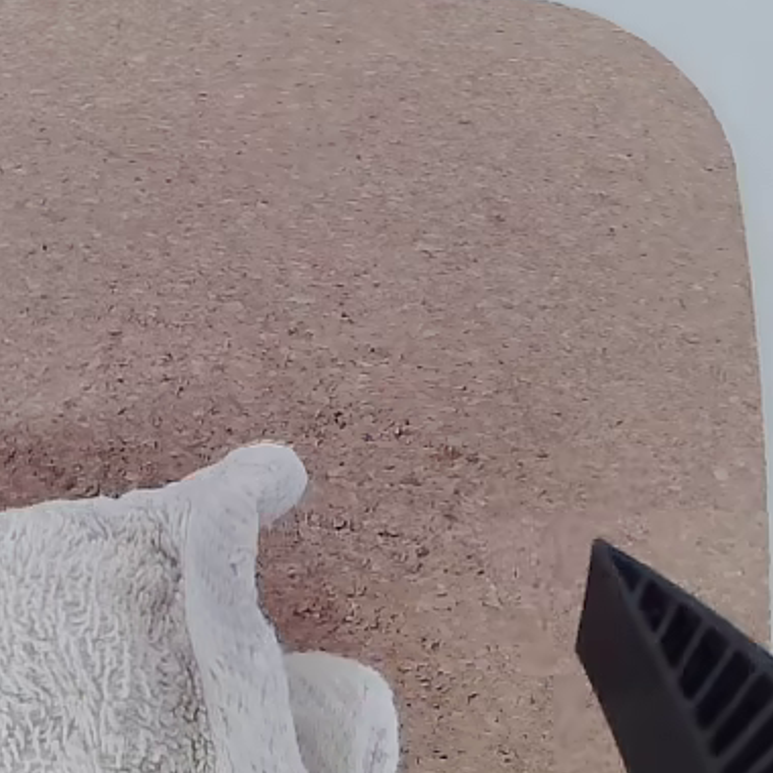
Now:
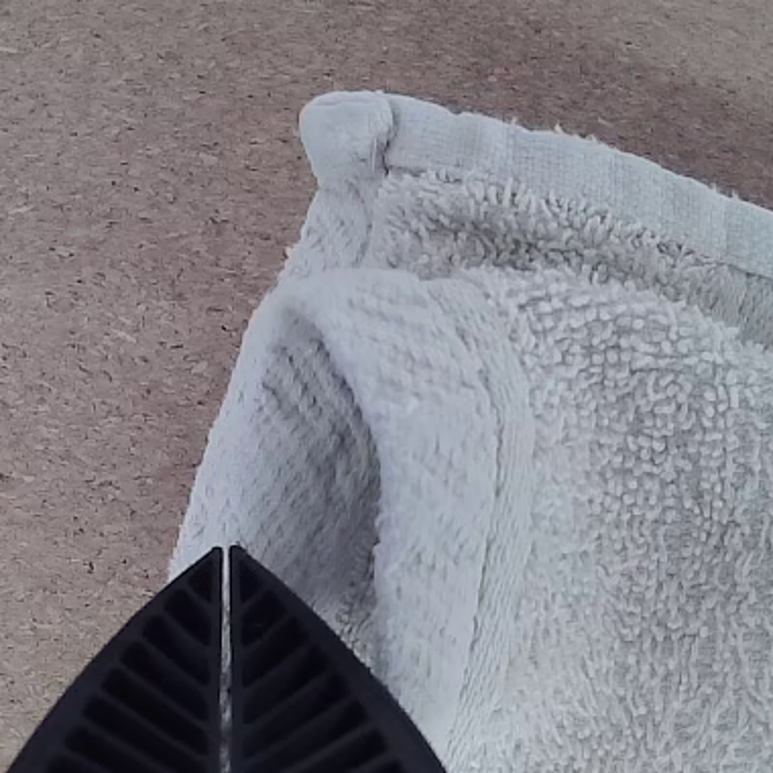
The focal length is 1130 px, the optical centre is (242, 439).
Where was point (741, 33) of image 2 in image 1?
out of view
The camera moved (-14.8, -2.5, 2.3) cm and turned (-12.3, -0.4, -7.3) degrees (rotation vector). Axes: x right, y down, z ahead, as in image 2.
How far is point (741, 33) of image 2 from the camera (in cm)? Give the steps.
Same point in image 1: out of view, so can't triangulate
Estimated depth ≈ 17.3 cm
